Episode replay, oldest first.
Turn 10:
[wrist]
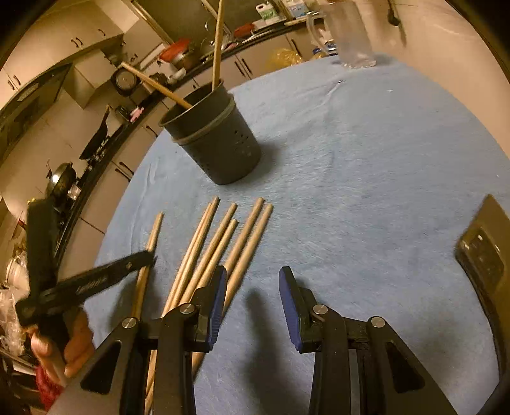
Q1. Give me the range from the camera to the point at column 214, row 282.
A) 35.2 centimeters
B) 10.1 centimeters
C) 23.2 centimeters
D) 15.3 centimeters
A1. B)

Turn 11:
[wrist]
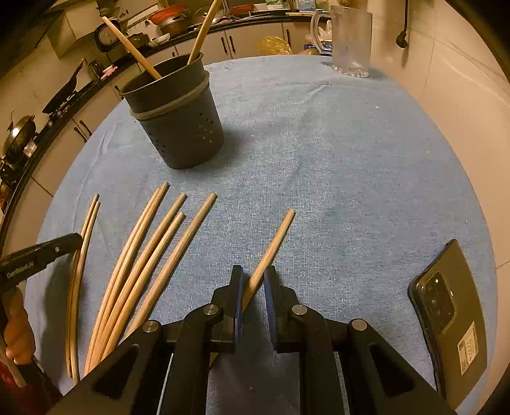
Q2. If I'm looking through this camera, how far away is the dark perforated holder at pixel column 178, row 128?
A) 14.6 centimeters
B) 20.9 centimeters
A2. A)

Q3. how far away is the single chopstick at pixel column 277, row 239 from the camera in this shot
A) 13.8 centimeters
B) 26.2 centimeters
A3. A)

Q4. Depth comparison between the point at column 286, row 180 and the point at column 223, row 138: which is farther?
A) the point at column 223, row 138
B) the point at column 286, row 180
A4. A)

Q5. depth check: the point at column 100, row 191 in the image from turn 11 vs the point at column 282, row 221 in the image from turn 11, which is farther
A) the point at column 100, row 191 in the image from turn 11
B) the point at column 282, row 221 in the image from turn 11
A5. A)

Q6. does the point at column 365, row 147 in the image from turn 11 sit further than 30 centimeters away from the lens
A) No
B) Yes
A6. A)

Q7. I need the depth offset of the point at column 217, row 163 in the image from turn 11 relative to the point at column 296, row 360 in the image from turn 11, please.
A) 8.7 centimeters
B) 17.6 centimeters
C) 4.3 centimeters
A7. A)

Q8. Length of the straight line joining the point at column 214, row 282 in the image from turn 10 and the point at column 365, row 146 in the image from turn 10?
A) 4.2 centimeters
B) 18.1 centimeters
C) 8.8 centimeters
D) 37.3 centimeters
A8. B)

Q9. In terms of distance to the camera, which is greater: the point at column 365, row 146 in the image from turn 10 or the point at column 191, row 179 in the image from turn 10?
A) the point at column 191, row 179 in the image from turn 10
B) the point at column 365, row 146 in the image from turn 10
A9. A)

